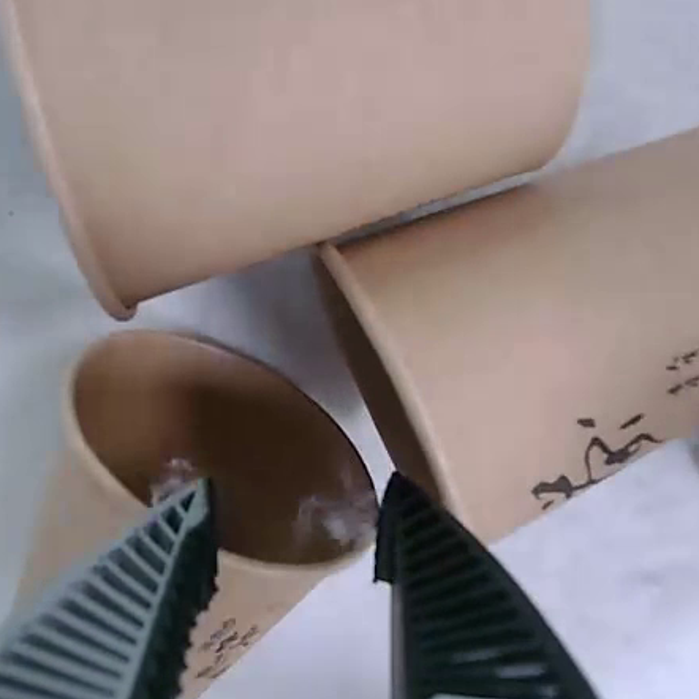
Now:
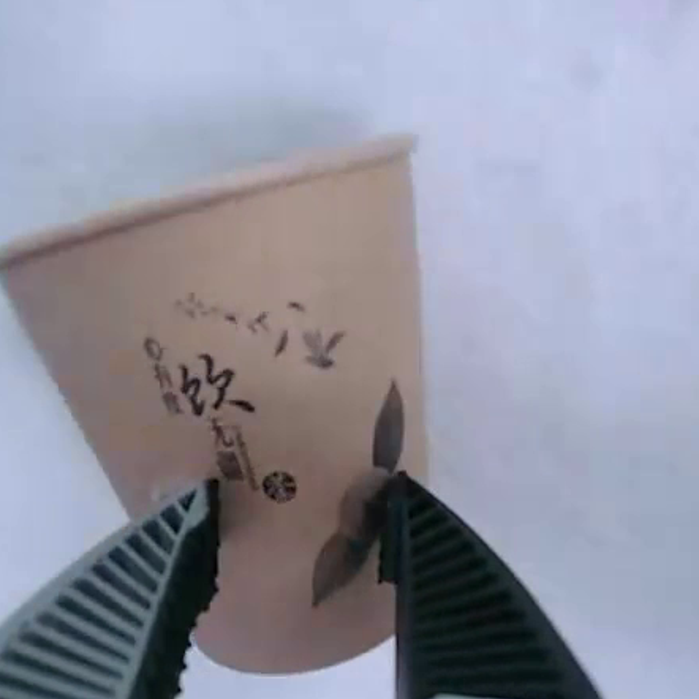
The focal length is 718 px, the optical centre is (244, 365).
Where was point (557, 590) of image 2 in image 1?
hidden
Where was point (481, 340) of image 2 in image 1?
hidden
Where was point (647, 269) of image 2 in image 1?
hidden
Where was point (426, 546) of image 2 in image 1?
on the gripper
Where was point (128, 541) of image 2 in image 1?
on the gripper
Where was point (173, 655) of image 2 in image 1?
on the gripper
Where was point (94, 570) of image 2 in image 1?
on the gripper
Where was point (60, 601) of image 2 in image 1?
on the gripper
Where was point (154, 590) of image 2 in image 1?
on the gripper
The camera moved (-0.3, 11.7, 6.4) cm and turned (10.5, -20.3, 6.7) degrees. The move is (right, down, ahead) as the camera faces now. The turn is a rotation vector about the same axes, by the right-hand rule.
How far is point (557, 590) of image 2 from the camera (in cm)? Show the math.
Match in image 1: hidden, so can't triangulate
Depth ≈ 17.6 cm
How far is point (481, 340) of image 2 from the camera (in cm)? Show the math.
Match in image 1: hidden, so can't triangulate
Depth ≈ 15.8 cm
